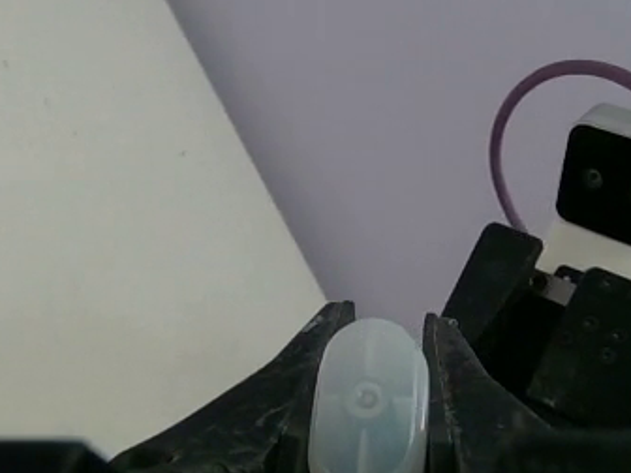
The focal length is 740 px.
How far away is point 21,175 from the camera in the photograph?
515 millimetres

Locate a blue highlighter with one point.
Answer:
[365, 447]

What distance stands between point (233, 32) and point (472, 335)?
70.0 centimetres

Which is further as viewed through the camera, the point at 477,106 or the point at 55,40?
the point at 477,106

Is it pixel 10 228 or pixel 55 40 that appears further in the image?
pixel 55 40

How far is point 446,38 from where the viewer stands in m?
0.764

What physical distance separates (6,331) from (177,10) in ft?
1.806

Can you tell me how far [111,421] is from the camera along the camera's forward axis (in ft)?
1.521

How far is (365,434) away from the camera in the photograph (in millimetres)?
85

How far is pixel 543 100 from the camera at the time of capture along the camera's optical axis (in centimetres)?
72.7

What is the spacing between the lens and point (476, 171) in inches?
30.00

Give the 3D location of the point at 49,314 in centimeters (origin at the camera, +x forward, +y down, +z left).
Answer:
(46.9, 4.7, 15.9)

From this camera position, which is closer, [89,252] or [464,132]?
[89,252]

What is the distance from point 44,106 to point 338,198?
34.2 cm

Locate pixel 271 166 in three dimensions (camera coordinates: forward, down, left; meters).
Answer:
(0.854, -0.080, 0.048)

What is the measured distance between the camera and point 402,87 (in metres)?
0.787

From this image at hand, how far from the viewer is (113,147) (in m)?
0.619

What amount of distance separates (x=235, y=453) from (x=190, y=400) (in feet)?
1.545
